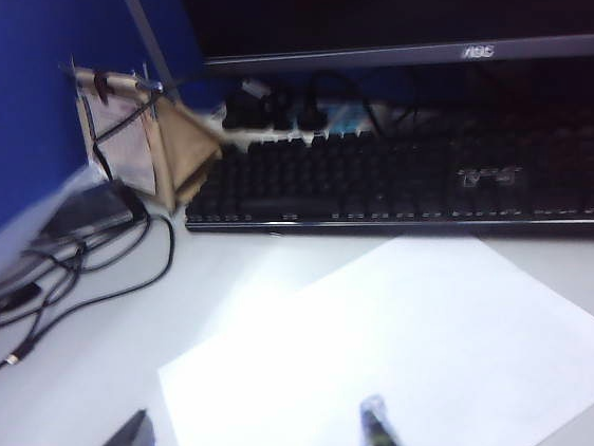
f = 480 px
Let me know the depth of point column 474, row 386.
0.318 m
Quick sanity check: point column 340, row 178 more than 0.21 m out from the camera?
Yes
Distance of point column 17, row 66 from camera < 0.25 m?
No
